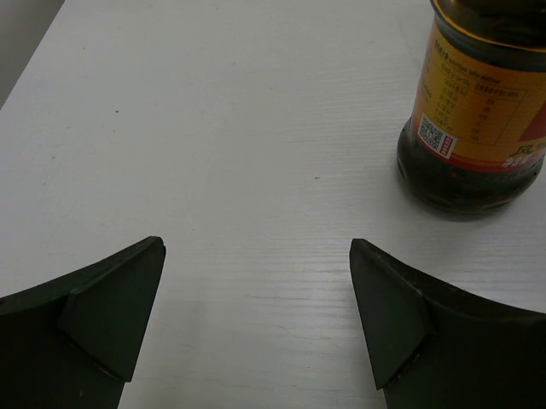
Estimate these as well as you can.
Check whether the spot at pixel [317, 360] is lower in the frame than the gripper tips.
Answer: yes
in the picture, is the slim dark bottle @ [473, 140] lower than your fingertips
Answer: no
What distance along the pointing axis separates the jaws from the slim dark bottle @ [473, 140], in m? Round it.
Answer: approximately 0.02m
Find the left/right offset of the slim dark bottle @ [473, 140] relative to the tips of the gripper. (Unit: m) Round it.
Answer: 0.09m to the right
